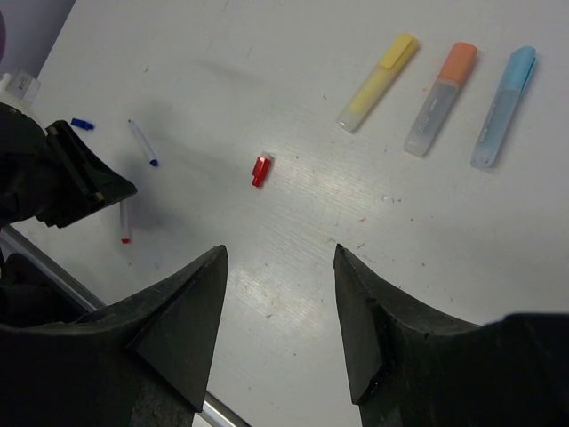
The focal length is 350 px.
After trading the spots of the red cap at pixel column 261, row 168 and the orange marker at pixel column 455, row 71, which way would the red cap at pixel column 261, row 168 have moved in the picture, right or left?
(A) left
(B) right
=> (B)
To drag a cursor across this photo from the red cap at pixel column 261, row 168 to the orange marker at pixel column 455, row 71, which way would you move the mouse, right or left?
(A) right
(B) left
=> (A)
